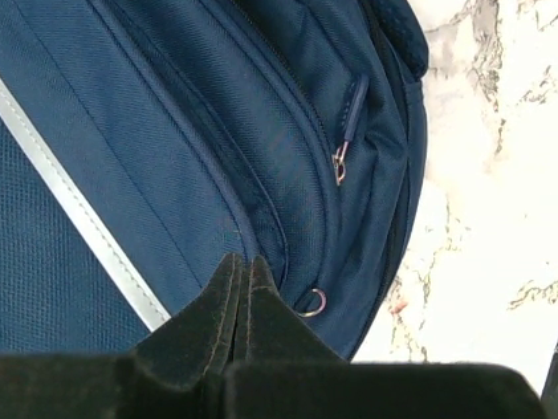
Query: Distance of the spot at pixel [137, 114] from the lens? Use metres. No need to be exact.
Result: Around 0.19 metres.
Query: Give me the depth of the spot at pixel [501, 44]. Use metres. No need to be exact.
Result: Around 0.29 metres.
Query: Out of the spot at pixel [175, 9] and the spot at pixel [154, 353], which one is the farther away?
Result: The spot at pixel [175, 9].
